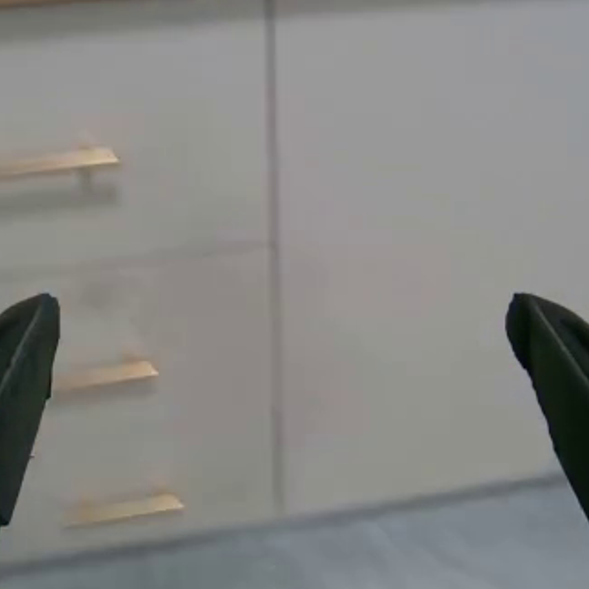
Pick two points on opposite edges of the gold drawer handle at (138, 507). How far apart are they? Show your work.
Physical span ≈ 15.1 cm
Edges: (69, 516), (181, 502)
Span in pixels = sqrt((181 - 69)^2 + (516 - 502)^2) = 113 px
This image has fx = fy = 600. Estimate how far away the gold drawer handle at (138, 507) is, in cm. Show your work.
Depth = focal length * physical span / span in pixels = 600 * 15.1 / 113 = 80.2 cm
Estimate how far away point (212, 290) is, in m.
0.630
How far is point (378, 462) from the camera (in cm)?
89.0
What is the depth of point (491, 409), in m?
0.874
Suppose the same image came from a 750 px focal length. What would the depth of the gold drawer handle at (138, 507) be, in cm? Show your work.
Depth = focal length * physical span / span in pixels = 750 * 15.1 / 113 = 100.2 cm
